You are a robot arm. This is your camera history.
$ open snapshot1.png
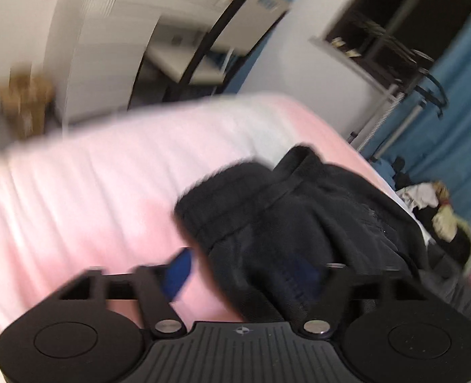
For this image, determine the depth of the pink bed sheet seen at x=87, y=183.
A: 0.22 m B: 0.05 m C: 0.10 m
A
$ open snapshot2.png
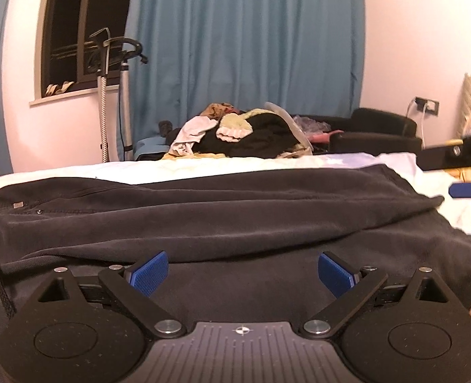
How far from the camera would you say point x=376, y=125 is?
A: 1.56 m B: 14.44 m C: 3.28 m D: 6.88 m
A
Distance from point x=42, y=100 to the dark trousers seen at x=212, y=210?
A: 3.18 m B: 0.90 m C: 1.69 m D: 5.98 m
C
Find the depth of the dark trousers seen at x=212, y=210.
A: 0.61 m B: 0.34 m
B
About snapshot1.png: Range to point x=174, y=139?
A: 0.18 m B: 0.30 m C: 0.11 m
B
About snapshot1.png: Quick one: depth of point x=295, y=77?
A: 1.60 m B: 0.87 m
A
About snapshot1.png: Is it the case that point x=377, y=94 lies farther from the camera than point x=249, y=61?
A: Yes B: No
B
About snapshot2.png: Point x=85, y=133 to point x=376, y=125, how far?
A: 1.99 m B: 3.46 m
A
